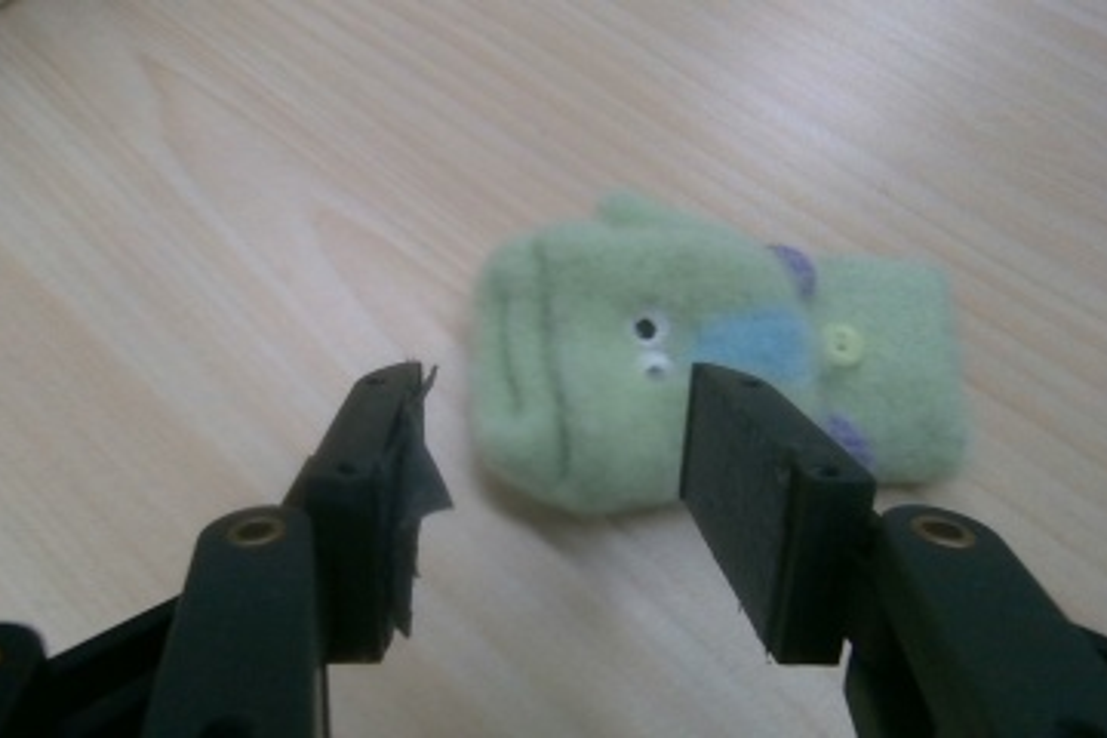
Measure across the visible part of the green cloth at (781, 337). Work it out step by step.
True span ≈ 12.3 cm
Opposite edges: (474, 367), (949, 321)
Span in pixels = √((949 - 474)² + (367 - 321)²) = 477 px
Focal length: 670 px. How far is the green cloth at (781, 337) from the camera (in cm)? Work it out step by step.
Distance = focal length × true span / span in pixels = 670 × 12.3 / 477 = 17.3 cm
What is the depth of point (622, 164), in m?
0.199
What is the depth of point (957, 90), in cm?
21.5
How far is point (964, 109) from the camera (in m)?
0.212
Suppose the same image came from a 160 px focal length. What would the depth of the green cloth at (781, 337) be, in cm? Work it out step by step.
Distance = focal length × true span / span in pixels = 160 × 12.3 / 477 = 4.1 cm
